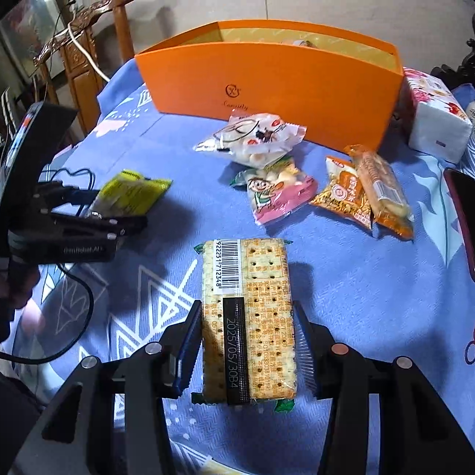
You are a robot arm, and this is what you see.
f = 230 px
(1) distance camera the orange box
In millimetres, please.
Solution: 156
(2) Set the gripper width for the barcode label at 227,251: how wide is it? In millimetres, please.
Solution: 15
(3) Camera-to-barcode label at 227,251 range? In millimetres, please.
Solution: 125
